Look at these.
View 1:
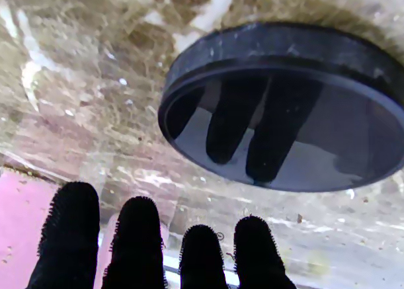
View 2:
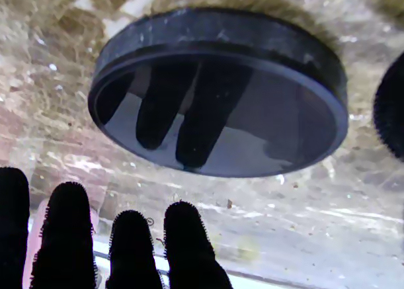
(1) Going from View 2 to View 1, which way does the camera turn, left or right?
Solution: left
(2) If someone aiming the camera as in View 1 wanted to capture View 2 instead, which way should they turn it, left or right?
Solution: right
